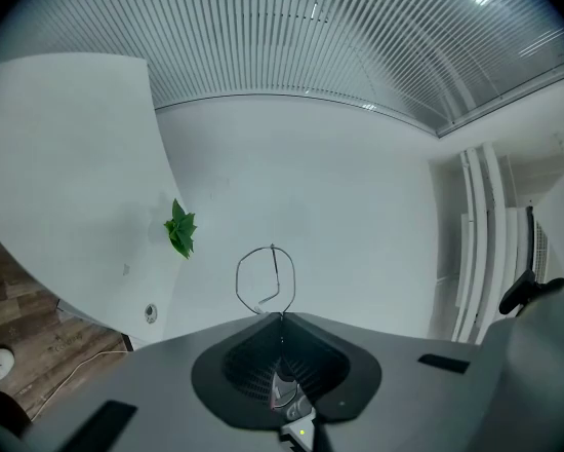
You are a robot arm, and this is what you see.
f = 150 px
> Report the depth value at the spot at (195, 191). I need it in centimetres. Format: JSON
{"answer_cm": 68.8}
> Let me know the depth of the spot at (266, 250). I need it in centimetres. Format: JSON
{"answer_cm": 66.0}
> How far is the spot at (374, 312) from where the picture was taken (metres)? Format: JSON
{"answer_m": 0.605}
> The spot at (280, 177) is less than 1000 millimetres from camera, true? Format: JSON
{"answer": true}
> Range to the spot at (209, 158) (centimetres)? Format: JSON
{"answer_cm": 65.8}
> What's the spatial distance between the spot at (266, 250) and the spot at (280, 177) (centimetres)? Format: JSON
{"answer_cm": 34.4}
